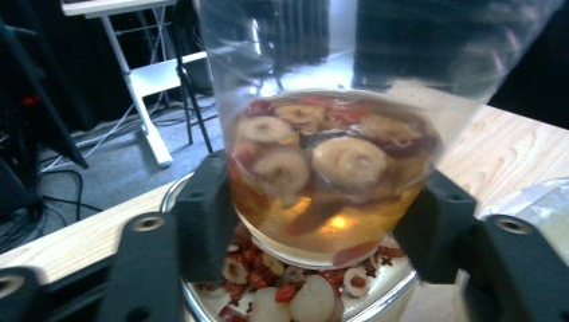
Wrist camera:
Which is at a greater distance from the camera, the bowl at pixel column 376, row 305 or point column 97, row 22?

point column 97, row 22

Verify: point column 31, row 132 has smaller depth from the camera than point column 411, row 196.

no

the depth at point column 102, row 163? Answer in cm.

155.4

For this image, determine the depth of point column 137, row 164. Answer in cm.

151.9

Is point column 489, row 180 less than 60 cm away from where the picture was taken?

yes

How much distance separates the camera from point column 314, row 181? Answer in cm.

7.1

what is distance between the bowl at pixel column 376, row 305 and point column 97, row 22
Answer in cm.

199.9

